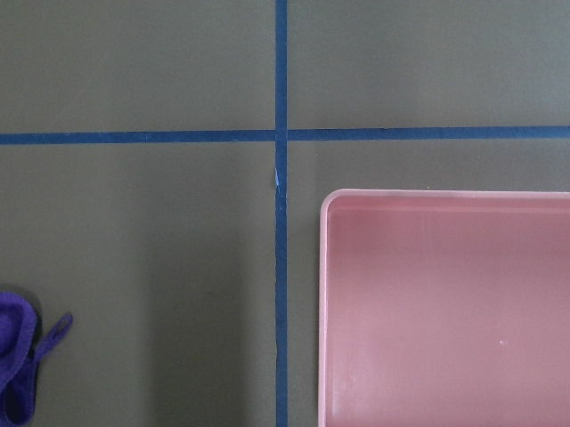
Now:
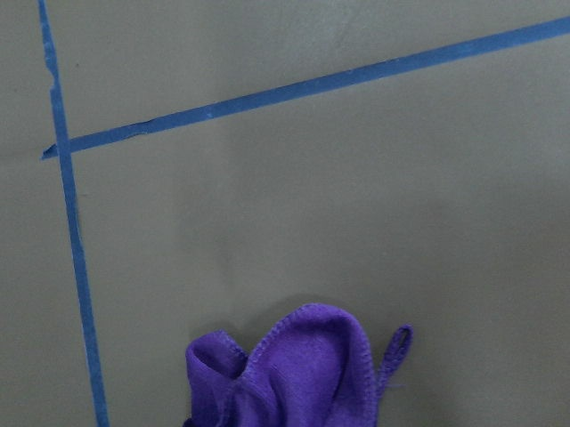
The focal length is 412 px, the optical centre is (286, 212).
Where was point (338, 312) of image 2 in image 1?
[19, 301]
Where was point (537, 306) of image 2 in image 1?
[152, 316]
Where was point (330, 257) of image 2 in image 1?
[29, 260]
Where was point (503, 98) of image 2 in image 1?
[161, 176]
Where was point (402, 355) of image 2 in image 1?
[61, 334]
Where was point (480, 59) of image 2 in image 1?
[152, 146]
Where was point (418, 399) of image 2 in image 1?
[67, 365]
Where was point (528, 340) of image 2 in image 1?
[143, 337]
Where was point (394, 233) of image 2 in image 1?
[74, 252]
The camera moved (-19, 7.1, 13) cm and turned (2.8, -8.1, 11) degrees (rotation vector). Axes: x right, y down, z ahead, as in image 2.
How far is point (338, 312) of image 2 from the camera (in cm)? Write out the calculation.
Match in image 1: (19, 301)
Lens distortion: small
With the camera's turn undone = (19, 301) rotated by (-2.8, 8.1, -11) degrees = (114, 356)
Disparity in x = 114 - 338 = -224 px
Pixels from centre = 114 - 286 = -172 px
Depth = (focal length · move right - pixels from centre · move ahead) / disparity = (412 · (-19) - (-172) · 13) / (-224) = (-7828 - (-2236)) / (-224) = -5592 / (-224) = 25.0 cm
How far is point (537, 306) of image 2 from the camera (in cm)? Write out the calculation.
Match in image 1: (152, 316)
Lens distortion: small
With the camera's turn undone = (152, 316) rotated by (-2.8, 8.1, -11) degrees = (236, 352)
Disparity in x = 236 - 537 = -301 px
Pixels from centre = 236 - 286 = -50 px
Depth = (focal length · move right - pixels from centre · move ahead) / disparity = (412 · (-19) - (-50) · 13) / (-301) = (-7828 - (-650)) / (-301) = -7178 / (-301) = 23.8 cm
